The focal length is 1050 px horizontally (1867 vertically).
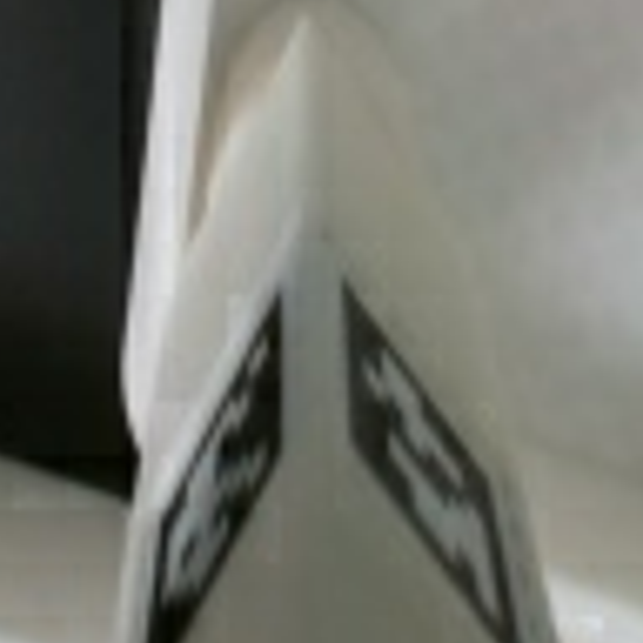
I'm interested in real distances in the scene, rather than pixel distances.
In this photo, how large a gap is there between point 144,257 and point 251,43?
2.7 cm

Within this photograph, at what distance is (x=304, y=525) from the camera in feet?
0.271

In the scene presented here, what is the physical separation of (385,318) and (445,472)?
1.2 cm

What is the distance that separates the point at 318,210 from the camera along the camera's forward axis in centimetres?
10.8

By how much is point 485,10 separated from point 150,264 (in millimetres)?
59

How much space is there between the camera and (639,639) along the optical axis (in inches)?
7.19

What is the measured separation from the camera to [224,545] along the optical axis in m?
0.087

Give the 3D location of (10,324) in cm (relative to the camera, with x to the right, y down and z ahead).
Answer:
(-5.4, 0.0, 18.2)

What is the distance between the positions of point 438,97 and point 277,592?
0.100 metres

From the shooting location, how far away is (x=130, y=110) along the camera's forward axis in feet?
0.571

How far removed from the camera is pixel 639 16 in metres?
0.170

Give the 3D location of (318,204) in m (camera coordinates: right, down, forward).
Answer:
(0.000, -0.007, 0.109)

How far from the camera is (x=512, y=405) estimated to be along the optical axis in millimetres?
185

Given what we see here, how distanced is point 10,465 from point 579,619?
0.328 ft

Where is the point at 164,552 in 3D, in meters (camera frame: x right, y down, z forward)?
(-0.013, 0.010, 0.086)

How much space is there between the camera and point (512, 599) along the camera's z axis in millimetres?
100

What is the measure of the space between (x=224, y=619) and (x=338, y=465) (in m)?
0.012

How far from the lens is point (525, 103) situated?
6.80 inches
